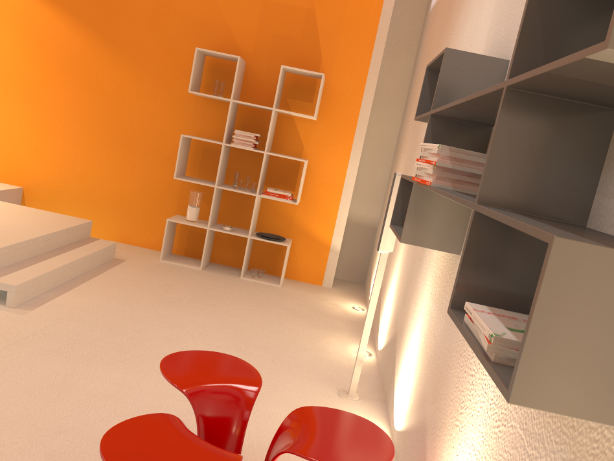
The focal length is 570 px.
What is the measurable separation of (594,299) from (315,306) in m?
4.25

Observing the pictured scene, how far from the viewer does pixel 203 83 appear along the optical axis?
560 centimetres

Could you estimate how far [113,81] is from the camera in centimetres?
564

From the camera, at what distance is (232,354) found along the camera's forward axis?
359 centimetres

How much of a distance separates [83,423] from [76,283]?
202 cm

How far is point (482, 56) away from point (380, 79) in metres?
3.85

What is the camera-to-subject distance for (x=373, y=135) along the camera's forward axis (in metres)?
6.07

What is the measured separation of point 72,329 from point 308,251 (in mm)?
2756

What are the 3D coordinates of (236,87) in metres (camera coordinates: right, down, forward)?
(-0.65, -1.31, 5.30)

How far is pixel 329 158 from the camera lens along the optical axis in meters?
5.64

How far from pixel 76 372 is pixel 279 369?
3.85 feet

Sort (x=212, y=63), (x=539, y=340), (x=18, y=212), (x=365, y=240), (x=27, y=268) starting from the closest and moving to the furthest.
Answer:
(x=539, y=340)
(x=27, y=268)
(x=18, y=212)
(x=212, y=63)
(x=365, y=240)

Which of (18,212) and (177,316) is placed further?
(18,212)

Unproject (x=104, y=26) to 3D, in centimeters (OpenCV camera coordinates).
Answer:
(-196, -197, 557)

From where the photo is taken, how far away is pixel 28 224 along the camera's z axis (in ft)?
15.0

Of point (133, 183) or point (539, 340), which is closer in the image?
point (539, 340)

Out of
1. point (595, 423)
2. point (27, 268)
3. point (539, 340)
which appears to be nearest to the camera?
point (539, 340)

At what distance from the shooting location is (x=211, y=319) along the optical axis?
415cm

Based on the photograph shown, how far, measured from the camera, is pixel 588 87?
109 centimetres

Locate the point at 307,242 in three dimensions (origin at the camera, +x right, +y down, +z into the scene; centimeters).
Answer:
(1, 12, 576)

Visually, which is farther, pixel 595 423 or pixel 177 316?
pixel 177 316

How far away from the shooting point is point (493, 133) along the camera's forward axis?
1.28m

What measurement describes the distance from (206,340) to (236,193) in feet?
7.48
